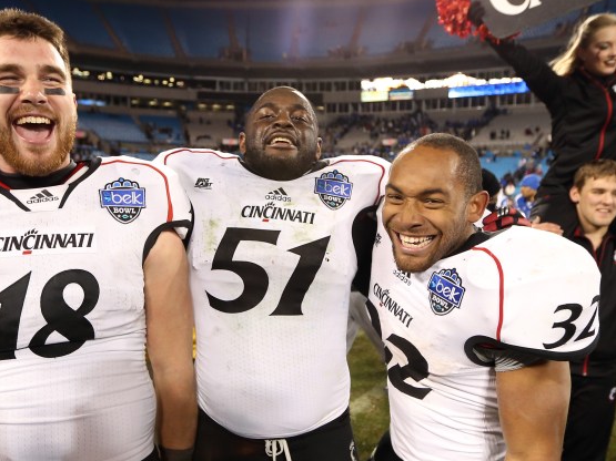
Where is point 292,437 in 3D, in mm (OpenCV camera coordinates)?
(-66, 879, 2040)

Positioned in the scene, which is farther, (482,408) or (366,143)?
(366,143)

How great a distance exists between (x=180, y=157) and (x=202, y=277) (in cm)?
65

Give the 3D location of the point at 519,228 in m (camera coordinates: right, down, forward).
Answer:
(0.74, 0.00, 1.73)

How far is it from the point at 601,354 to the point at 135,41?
4165 cm

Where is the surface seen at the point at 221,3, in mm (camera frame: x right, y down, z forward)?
(-6729, -17479, 40914)

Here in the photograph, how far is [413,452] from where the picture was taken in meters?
1.88

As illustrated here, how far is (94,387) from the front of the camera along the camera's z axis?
1574 mm

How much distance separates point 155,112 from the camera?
41.5 m

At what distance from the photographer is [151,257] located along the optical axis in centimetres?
175

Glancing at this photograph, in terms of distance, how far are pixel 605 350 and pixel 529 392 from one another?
5.72 ft

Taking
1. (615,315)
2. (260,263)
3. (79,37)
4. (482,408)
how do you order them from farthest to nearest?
1. (79,37)
2. (615,315)
3. (260,263)
4. (482,408)

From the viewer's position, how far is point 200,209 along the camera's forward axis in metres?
2.27

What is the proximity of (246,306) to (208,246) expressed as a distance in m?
0.32

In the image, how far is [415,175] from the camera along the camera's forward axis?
181cm

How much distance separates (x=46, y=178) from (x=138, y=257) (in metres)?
0.43

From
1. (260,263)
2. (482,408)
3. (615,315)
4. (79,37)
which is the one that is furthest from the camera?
(79,37)

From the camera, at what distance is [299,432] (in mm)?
2044

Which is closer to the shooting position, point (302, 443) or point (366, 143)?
point (302, 443)

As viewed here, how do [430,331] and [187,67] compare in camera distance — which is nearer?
[430,331]

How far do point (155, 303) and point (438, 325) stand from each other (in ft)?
3.30

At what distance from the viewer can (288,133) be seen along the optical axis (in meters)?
2.30

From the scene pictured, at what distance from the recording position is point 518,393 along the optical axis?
155 cm
